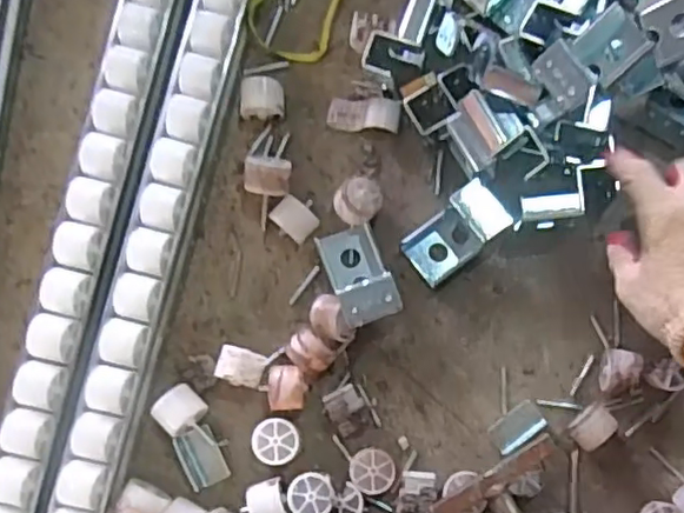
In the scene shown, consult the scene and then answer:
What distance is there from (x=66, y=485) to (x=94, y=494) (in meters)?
0.022

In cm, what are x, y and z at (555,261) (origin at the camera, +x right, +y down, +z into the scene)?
(17.5, 0.6, 57.1)

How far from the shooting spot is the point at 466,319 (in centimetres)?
57.3

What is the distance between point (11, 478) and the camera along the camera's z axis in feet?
1.790

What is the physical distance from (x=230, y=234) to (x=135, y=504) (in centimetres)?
22.1

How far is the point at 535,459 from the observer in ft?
1.658

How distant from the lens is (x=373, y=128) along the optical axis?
2.032 feet

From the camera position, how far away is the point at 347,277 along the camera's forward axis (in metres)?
0.589

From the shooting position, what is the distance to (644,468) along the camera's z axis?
532mm

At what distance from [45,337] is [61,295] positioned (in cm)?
3.3

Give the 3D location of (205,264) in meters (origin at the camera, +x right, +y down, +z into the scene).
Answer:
(-0.106, 0.011, 0.614)

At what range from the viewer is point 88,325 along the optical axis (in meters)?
0.577

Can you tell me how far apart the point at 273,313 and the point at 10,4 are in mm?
323

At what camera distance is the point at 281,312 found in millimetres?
590

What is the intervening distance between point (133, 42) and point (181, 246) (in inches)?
6.28

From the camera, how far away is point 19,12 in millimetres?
667

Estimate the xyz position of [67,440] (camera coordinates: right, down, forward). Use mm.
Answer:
(-199, 140, 555)

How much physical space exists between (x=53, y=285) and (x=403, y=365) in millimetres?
266
